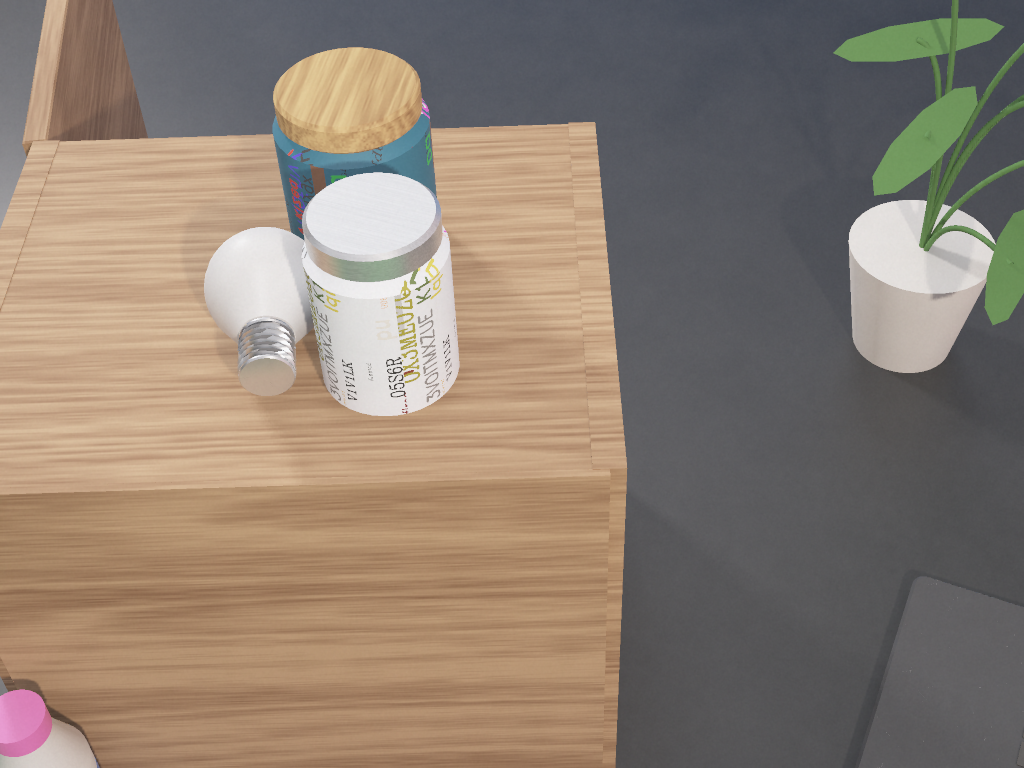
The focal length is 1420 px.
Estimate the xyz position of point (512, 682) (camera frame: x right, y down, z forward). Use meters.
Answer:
(0.000, 0.153, 0.732)

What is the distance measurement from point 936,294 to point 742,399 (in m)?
0.156

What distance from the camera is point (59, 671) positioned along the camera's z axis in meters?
0.719

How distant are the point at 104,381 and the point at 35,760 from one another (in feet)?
0.641

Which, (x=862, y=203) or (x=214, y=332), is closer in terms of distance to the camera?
(x=214, y=332)

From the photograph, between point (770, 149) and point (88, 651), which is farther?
point (770, 149)

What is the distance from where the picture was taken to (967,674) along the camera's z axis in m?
0.859

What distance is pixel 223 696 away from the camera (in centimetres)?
73.8

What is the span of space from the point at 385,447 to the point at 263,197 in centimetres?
19.6

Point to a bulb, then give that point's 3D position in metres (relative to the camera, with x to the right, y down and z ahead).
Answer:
[261,304], at (-0.112, -0.035, 0.635)

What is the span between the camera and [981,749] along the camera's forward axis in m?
0.824

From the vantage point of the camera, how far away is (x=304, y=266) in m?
0.602

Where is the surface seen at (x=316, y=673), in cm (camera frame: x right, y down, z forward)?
(-9.9, 14.7, 72.4)

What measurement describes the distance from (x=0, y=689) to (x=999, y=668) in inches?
24.20

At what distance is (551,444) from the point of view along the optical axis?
0.630m

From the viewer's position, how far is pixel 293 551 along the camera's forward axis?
2.138 feet

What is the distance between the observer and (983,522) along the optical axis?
3.133 ft

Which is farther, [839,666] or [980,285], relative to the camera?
[980,285]
